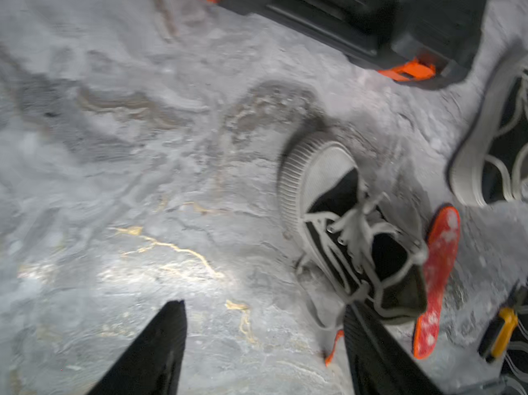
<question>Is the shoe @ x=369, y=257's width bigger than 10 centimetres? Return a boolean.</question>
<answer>False</answer>
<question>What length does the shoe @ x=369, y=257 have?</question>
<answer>It comes to about 22.7 centimetres.</answer>
